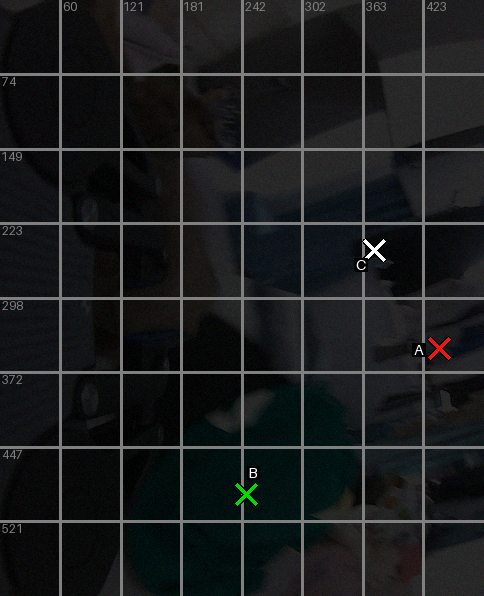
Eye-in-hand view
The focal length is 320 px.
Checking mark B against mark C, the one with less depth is mark B.
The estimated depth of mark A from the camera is 143 centimeters.
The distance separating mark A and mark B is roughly 148 centimeters.
